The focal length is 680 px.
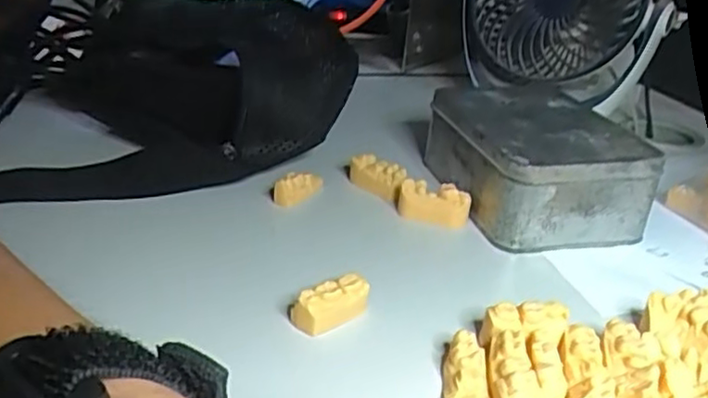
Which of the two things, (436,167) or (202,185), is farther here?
(436,167)

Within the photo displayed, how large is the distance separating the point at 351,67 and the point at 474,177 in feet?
0.390

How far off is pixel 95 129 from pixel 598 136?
30.9 centimetres

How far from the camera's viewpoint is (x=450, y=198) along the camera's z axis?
372 millimetres

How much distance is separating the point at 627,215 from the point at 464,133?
0.322 feet

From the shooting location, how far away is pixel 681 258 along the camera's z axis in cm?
36.3

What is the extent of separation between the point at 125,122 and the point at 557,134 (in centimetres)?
25.9

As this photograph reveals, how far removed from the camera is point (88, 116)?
438mm

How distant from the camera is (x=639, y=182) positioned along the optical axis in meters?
0.358

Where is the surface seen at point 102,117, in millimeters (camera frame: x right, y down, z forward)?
(-159, -52, 430)

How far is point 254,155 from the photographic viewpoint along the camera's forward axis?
0.392 metres

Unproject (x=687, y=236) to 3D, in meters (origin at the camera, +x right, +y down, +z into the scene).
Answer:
(0.189, 0.021, 0.385)

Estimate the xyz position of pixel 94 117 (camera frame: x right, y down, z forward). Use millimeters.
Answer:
(-166, -52, 434)

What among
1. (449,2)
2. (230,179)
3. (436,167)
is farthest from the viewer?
(449,2)

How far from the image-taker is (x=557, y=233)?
1.176 ft

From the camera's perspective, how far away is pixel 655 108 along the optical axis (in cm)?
57.7

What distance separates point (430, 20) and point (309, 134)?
0.926ft

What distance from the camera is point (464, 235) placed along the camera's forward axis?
380 millimetres

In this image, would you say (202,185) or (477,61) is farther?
(477,61)

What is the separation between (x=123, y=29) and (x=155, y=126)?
91 mm

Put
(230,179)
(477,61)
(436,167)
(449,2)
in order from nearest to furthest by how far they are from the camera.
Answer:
(230,179)
(436,167)
(477,61)
(449,2)

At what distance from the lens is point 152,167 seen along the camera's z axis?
1.219 ft
